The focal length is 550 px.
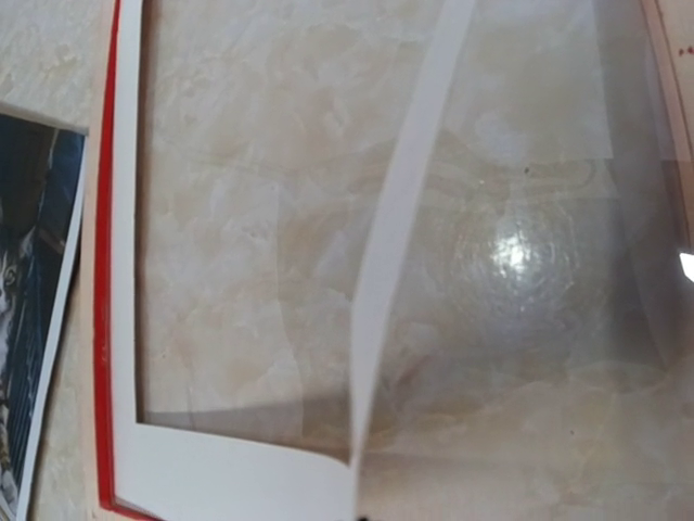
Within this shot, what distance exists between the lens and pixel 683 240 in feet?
0.55

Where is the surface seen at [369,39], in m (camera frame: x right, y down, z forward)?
(0.013, -0.103, 0.246)

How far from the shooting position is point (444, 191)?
0.22m

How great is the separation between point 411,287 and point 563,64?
0.345 ft

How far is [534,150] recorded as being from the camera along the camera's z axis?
0.20 m

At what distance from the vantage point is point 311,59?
264mm

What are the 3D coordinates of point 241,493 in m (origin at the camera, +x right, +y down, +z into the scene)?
(-0.049, 0.113, 0.255)

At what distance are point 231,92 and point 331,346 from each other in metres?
0.15

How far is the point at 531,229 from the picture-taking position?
0.645ft

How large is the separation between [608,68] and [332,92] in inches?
4.87

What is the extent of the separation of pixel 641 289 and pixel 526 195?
0.176 feet

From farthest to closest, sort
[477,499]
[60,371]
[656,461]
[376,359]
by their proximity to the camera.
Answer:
1. [60,371]
2. [376,359]
3. [477,499]
4. [656,461]

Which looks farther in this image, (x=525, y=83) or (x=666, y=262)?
(x=525, y=83)

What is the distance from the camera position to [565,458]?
0.18 metres

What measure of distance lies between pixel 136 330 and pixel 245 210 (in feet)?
0.35

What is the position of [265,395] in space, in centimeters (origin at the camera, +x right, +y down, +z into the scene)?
(-3.6, 6.3, 25.6)

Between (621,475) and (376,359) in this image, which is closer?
(621,475)

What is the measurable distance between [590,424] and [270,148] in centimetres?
19.0

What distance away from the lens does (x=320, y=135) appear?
25.5cm

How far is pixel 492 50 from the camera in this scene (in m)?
0.21

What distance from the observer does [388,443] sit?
21.8 cm

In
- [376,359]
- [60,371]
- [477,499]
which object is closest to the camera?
[477,499]

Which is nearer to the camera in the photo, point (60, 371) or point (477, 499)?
point (477, 499)
